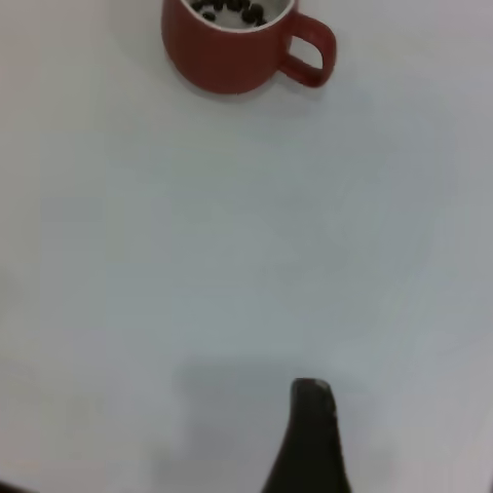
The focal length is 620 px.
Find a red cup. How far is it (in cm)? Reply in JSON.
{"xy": [224, 61], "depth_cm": 41.0}
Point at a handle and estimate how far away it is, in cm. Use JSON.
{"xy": [309, 28], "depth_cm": 40.9}
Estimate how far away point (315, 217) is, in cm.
45.1
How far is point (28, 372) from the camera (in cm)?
41.0
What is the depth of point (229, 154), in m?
0.453
